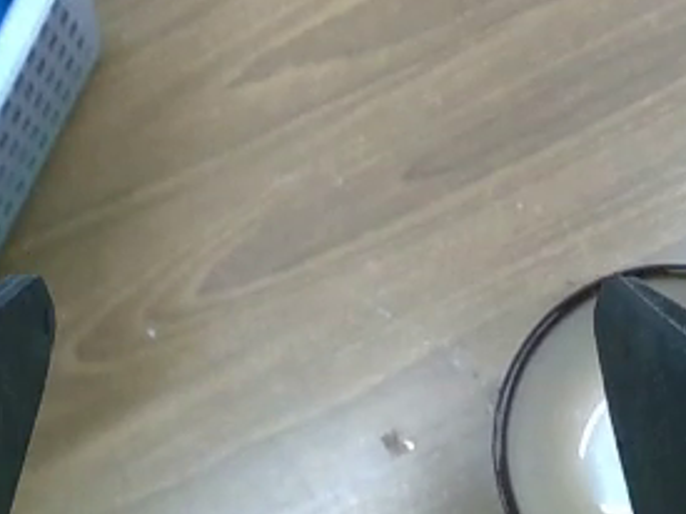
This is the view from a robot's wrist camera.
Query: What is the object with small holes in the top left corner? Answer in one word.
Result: Basket
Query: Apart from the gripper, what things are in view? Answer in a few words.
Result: Perforated plastic basket, round dark-rimmed object, wooden surface
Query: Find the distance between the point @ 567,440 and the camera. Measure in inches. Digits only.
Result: 14.2
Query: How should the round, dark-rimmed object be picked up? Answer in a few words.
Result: Gently, by its rim
